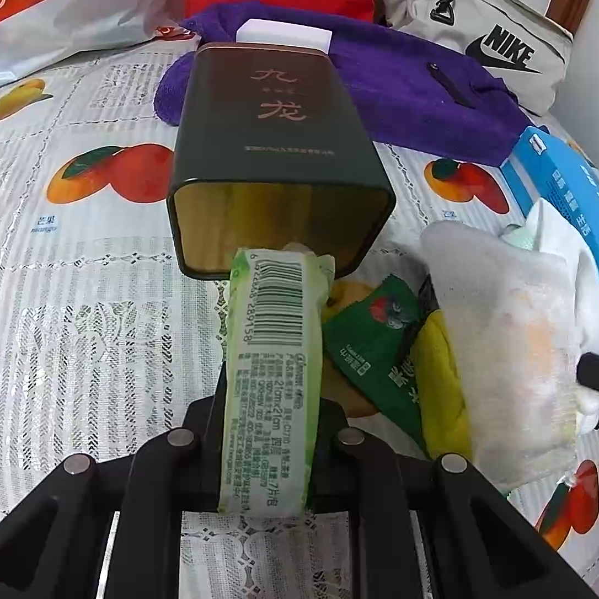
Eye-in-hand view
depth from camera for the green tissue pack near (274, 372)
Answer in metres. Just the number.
0.079
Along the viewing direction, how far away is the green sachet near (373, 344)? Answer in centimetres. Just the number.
14.2
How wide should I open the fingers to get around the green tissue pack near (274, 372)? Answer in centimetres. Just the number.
2.3
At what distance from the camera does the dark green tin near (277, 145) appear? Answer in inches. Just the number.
4.3
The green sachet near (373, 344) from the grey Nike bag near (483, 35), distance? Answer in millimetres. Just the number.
450
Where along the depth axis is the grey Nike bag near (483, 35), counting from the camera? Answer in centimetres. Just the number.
27.9
